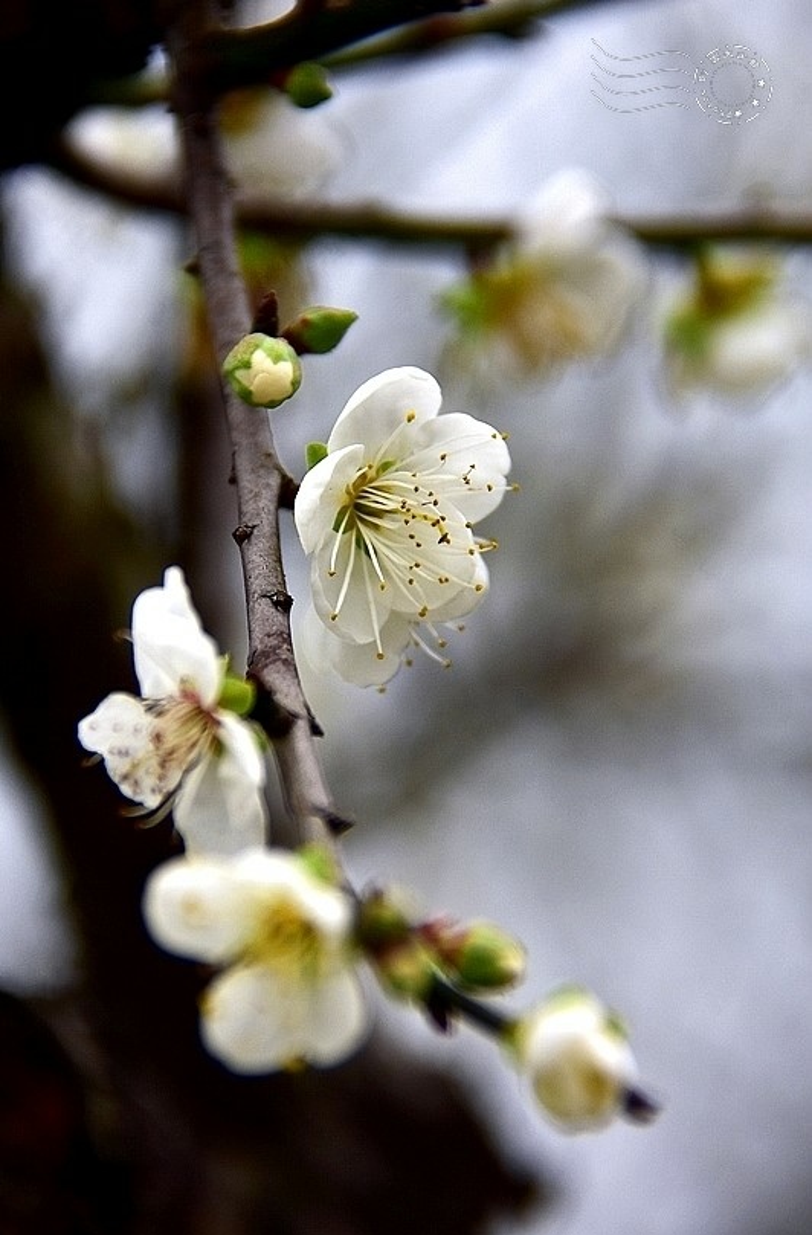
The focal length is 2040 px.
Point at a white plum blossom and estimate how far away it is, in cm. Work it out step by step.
Pixel: (399, 521)
Endpoints: (365, 683), (426, 374)
Apparent size = √((426 − 365)² + (683 − 374)²) = 315 px
Real size ≈ 3.1 cm
Distance = focal length × real size / apparent size = 2040 × 3.1 / 315 = 20.1 cm
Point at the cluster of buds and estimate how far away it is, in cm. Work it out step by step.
Pixel: (536, 1038)
Endpoints: (362, 904), (652, 1118)
Apparent size = √((652 − 362)² + (1118 − 904)²) = 360 px
Real size ≈ 2.8 cm
Distance = focal length × real size / apparent size = 2040 × 2.8 / 360 = 15.9 cm
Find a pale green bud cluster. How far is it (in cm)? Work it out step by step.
Pixel: (435, 950)
Endpoints: (359, 931), (522, 971)
Apparent size = √((522 − 359)² + (971 − 931)²) = 168 px
Real size ≈ 1.3 cm
Distance = focal length × real size / apparent size = 2040 × 1.3 / 168 = 15.8 cm
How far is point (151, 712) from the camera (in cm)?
18.9
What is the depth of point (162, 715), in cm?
18.7
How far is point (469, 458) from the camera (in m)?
0.206
